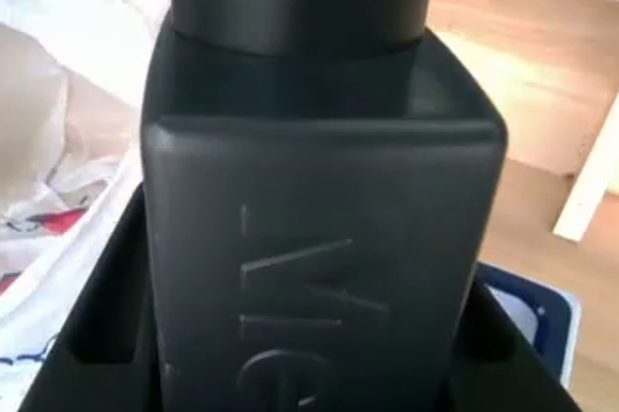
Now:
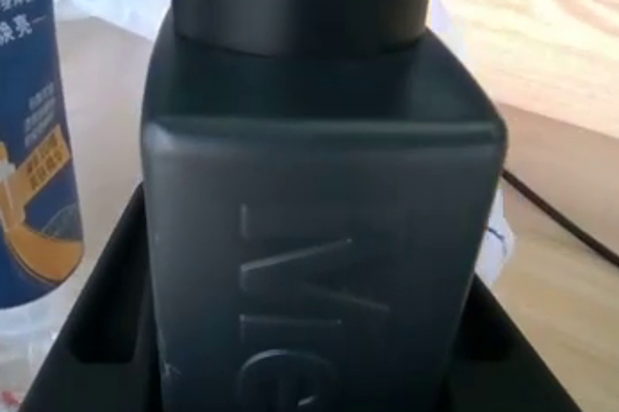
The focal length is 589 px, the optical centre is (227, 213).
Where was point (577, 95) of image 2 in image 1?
hidden
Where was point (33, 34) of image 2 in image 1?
out of view
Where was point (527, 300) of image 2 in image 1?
hidden
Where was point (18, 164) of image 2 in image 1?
out of view
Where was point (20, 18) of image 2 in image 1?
out of view
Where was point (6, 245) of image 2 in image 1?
out of view
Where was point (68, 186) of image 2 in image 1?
out of view
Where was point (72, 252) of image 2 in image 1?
out of view
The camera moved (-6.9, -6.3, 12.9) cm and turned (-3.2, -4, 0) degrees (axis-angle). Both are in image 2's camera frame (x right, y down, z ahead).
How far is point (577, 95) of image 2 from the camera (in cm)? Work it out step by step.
In image 1: hidden, so can't triangulate
Depth ≈ 40.5 cm
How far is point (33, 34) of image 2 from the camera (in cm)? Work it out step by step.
In image 1: out of view, so can't triangulate
Depth ≈ 19.4 cm
